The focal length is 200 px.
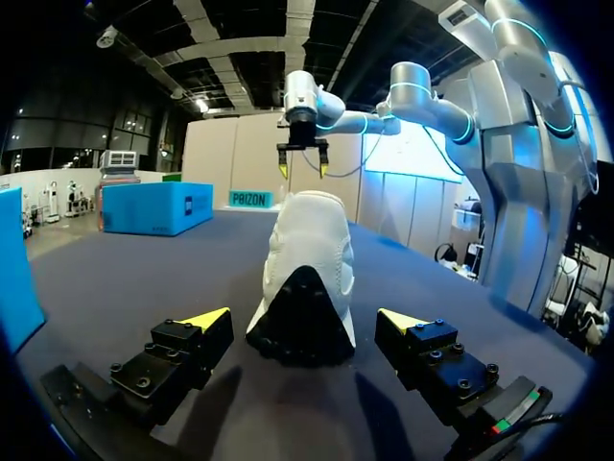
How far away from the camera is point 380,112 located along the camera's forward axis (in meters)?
0.725

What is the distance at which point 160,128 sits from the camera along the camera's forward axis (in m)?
4.468

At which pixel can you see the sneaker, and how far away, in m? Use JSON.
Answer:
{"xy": [307, 250], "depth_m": 0.123}

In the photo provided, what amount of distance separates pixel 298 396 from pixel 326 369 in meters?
0.034

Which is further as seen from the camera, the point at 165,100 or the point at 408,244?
the point at 165,100

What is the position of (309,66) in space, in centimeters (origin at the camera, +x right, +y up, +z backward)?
(9.9, 432.8, -389.1)

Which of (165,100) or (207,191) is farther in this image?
(165,100)

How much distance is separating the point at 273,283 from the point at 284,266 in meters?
0.015

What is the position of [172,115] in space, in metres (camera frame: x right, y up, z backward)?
(-4.246, 3.802, -4.584)

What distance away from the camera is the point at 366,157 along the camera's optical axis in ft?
6.855

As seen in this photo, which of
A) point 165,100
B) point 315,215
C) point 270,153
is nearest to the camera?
point 315,215

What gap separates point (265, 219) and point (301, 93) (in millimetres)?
535

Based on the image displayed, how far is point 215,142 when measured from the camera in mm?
2293

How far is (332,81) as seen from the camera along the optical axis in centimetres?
427.5

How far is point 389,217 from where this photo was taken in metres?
2.330

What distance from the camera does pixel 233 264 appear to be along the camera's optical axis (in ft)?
1.063

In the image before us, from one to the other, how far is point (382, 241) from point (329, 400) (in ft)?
1.839

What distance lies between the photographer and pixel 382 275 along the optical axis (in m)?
0.329
